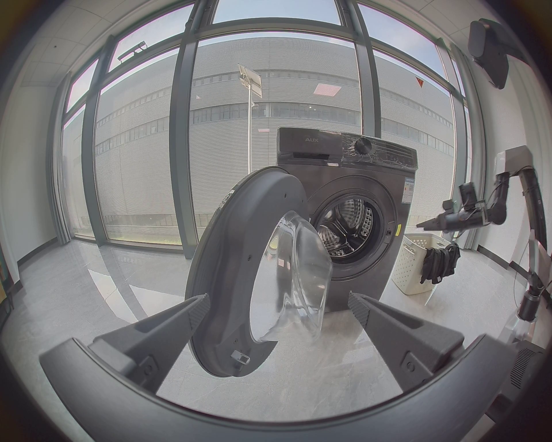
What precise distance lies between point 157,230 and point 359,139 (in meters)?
1.707

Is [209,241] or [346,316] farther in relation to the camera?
[346,316]

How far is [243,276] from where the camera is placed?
16.5 cm

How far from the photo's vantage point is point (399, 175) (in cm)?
46.8

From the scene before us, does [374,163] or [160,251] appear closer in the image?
[374,163]

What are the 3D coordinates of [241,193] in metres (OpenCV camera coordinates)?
(-0.042, -0.033, 0.177)

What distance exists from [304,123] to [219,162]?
27.90 inches

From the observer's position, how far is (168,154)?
3.345ft

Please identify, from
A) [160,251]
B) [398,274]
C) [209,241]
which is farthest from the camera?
[160,251]

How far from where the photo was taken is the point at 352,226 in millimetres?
785

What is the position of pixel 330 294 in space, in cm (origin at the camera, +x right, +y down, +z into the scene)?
(25.9, 34.9, 64.2)

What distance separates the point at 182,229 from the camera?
107.8 cm

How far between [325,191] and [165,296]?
1.065 meters

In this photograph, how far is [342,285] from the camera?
625mm

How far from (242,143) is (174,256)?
45.04 inches

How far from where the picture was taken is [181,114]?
863 mm

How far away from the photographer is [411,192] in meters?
0.492

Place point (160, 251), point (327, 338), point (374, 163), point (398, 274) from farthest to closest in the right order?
point (160, 251)
point (398, 274)
point (327, 338)
point (374, 163)

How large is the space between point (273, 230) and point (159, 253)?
1554 millimetres

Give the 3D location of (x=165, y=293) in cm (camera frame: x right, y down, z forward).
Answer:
(-71.1, 46.7, 76.5)

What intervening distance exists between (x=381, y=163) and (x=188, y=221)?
130.7cm

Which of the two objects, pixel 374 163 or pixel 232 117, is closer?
pixel 374 163

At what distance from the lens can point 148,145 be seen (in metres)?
0.980
